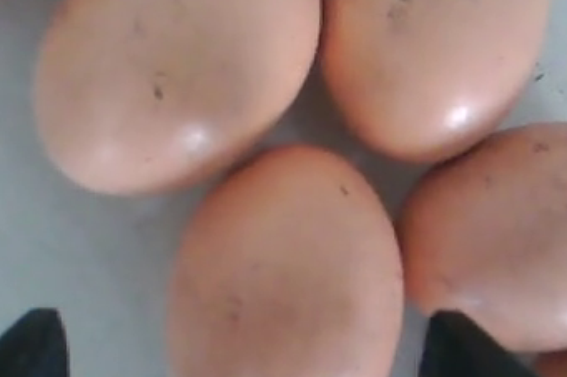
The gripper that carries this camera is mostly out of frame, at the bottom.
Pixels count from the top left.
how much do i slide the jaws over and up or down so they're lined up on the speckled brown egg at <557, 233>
Right 5.1 cm, up 1.1 cm
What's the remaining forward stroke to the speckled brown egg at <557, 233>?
2.1 cm
